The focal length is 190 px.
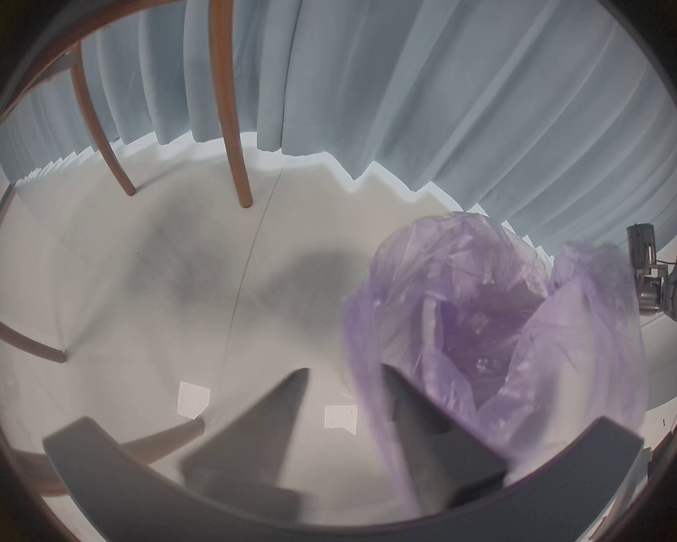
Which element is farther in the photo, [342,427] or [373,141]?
[373,141]

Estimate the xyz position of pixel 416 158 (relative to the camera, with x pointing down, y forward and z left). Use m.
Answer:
(-0.304, 0.439, -0.210)

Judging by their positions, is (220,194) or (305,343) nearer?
(305,343)

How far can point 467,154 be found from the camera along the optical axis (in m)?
0.433

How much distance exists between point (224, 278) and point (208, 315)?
0.233 ft

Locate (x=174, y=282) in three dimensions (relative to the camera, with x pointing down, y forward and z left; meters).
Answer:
(0.020, 0.271, 0.298)

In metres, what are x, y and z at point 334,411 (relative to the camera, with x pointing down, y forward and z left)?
(0.227, 0.259, 0.006)

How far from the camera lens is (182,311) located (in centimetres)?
25.8

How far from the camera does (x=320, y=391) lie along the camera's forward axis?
0.269m

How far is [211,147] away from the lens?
1.377 feet

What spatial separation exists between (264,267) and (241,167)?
7.40 inches

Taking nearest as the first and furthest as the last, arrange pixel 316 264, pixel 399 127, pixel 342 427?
pixel 342 427 → pixel 316 264 → pixel 399 127

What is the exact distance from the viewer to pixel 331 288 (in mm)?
349

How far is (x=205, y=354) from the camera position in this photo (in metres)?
0.244

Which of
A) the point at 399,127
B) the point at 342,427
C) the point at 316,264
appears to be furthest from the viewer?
the point at 399,127

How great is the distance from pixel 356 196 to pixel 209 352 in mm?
468

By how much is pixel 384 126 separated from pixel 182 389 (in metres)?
0.660

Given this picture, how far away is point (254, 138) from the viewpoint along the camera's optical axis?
474mm

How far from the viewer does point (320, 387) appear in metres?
0.272

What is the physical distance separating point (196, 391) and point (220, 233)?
0.290 m

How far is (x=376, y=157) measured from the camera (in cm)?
51.6

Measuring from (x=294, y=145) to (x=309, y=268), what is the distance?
0.321m
